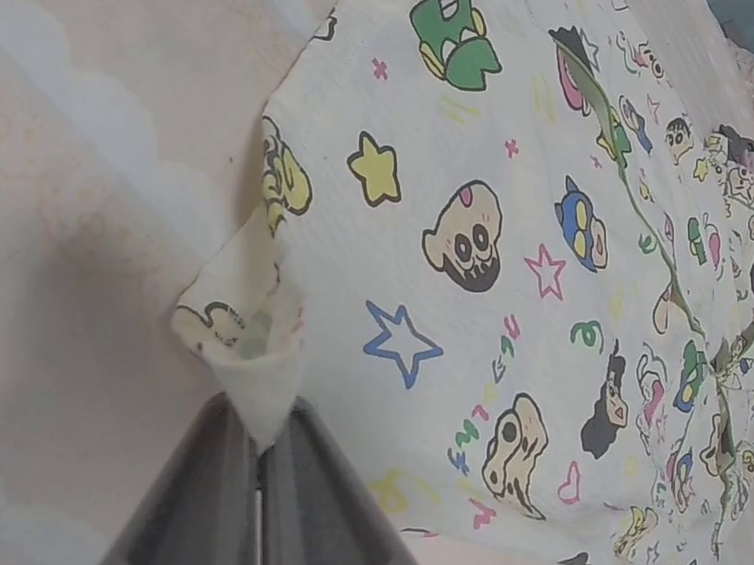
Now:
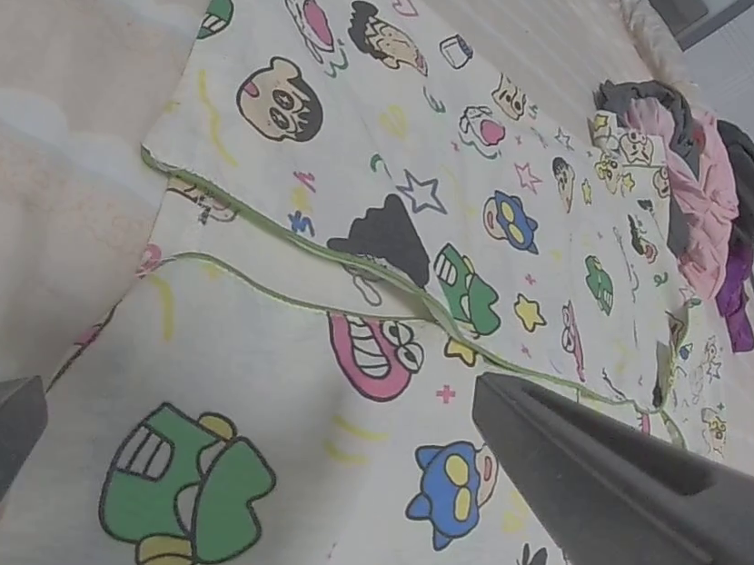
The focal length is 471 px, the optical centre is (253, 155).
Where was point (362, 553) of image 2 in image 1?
[526, 239]
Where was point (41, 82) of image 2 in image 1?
out of view
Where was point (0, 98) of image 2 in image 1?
out of view
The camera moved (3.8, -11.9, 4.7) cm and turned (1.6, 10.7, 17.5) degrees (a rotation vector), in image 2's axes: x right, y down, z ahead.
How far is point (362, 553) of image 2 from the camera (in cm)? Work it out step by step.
Match in image 1: (526, 239)
Lens distortion: too large to triangulate
Estimated depth ~ 12.0 cm
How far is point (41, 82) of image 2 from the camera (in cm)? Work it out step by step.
Match in image 1: out of view, so can't triangulate
Estimated depth ~ 15.1 cm
